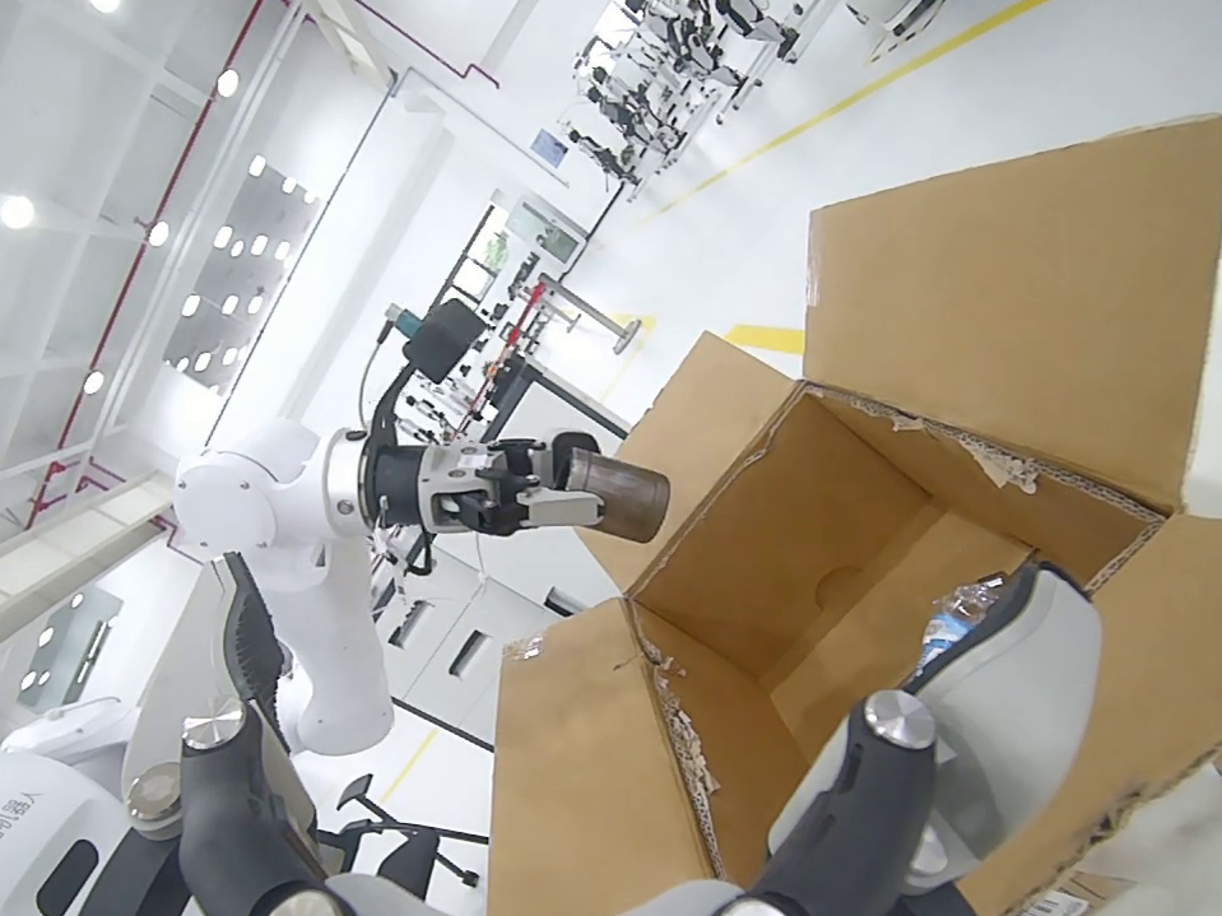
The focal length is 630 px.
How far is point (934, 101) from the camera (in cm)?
225.3
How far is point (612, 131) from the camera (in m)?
5.16
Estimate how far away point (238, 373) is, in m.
5.82
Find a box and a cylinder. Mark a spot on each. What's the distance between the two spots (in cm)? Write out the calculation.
Box: pixel (993, 400), depth ≈ 27.7 cm
Cylinder: pixel (631, 494), depth ≈ 40.9 cm
Offset across the image ≈ 15.4 cm
Depth offset = 40.9 − 27.7 = 13.2 cm
Total distance = √(offset across the image² + depth offset²) = √(15.4² + 13.2²) = 20.3 cm
